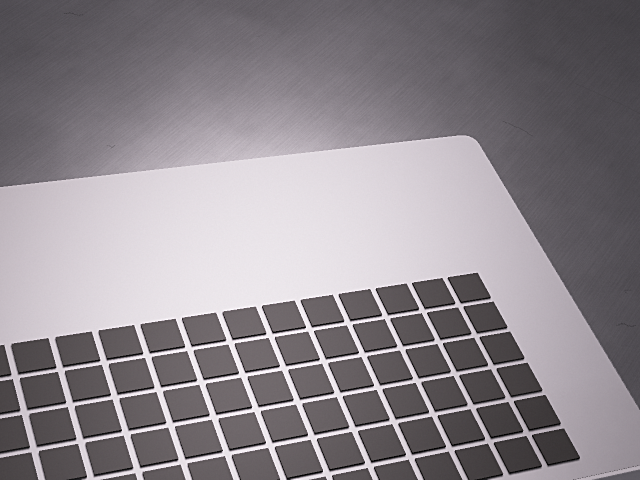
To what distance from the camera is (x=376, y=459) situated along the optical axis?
586 mm

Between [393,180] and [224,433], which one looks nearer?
[224,433]

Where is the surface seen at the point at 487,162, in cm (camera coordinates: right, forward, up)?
(8.9, 73.4, 4.1)

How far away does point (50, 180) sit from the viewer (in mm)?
686

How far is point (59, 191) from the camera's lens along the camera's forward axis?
66.5 centimetres

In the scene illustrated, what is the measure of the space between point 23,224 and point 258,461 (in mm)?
166

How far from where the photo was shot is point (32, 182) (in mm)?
683

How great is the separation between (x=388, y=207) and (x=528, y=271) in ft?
0.25

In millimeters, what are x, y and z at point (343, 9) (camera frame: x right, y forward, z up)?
(14, 828, 137)

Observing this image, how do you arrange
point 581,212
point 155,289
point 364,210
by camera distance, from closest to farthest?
point 155,289 → point 364,210 → point 581,212

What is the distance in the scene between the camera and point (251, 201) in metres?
0.68

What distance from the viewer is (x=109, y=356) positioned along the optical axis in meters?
0.60

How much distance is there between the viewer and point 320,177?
27.70 inches

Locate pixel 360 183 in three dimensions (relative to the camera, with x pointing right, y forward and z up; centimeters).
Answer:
(2.1, 70.6, 2.9)

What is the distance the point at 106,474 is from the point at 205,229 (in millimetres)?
148

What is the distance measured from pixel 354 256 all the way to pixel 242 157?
0.09 m

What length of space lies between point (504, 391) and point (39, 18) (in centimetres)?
34.0

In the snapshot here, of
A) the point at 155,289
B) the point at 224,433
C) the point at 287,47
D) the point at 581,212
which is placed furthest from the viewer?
the point at 287,47

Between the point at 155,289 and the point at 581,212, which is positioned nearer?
the point at 155,289

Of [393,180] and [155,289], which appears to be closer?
[155,289]

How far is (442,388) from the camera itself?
61.9 centimetres

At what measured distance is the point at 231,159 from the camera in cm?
71.9

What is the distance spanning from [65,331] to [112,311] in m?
0.02
